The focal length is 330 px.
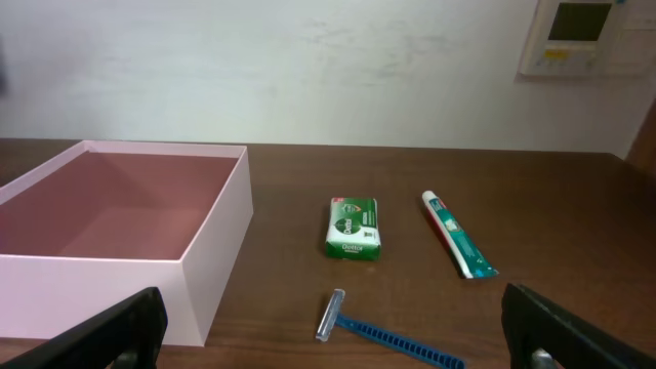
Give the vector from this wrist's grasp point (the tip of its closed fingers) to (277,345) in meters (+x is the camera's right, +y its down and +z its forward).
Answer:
(-0.038, 0.096, 0.171)

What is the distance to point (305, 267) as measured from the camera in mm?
345

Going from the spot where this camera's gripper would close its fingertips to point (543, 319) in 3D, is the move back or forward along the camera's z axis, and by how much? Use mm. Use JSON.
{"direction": "back", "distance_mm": 19}

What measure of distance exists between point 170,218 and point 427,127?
0.455 m

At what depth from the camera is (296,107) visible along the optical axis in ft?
1.952

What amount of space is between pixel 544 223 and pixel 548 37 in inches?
11.98

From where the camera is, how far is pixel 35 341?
261 mm

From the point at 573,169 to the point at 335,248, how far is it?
1.569ft

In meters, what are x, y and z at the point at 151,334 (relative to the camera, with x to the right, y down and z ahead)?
(-0.046, 0.040, 0.088)

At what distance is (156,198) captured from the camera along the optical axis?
422 millimetres

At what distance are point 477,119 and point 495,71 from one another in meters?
0.086

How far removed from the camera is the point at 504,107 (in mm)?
589

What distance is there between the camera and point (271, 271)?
339 mm

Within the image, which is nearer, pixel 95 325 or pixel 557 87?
pixel 95 325

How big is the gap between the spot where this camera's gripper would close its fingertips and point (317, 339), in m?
0.200

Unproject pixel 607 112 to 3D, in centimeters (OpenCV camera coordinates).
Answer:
(50.6, -12.8, 59.0)

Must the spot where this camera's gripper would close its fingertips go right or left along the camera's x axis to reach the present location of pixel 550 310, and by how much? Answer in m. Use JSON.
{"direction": "right", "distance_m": 0.052}

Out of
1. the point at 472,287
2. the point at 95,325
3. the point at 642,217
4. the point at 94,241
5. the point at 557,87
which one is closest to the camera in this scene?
the point at 95,325

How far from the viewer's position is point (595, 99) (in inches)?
22.81

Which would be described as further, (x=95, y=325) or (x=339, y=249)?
(x=339, y=249)

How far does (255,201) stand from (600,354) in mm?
415

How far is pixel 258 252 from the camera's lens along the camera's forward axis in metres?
0.362

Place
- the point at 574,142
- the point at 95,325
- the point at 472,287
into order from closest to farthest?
the point at 95,325, the point at 472,287, the point at 574,142

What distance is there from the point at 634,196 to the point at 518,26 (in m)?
0.313

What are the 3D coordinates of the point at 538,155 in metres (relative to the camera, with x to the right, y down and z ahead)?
(0.398, -0.052, 0.615)

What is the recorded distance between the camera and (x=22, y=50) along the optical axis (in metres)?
0.552

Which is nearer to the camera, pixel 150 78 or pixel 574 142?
pixel 150 78
